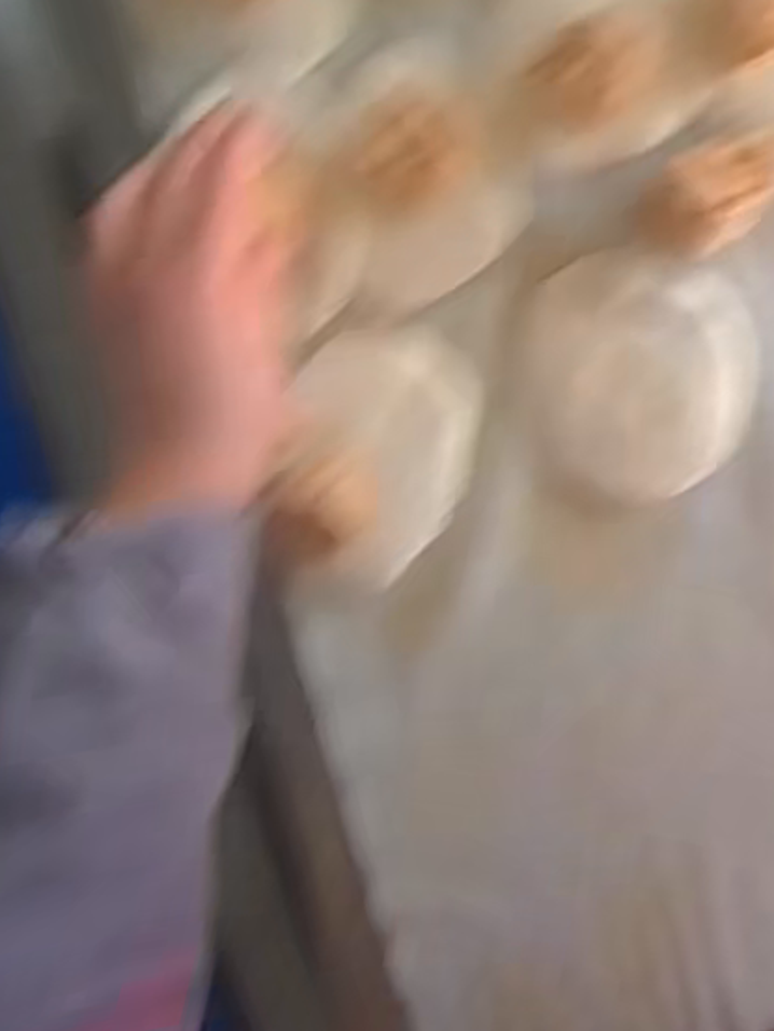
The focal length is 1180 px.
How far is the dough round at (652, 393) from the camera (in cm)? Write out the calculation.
Edge pixels: (636, 252), (636, 505)
Actual size ~ 10.7 cm
Size in pixels = 505 - 252 = 253 px
Distance = focal length * actual size / size in pixels = 1180 * 10.7 / 253 = 49.9 cm
